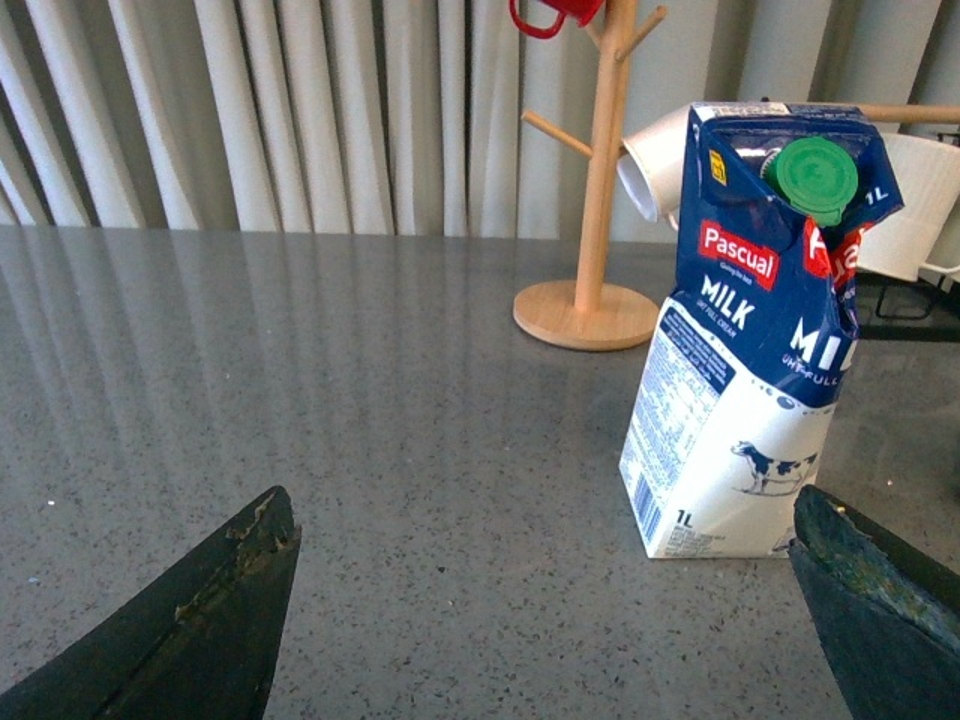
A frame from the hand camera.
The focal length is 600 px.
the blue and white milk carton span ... 0.198 metres
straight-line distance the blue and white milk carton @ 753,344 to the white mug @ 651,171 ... 0.240 metres
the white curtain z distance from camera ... 0.649 metres
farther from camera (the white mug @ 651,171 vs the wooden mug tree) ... the wooden mug tree
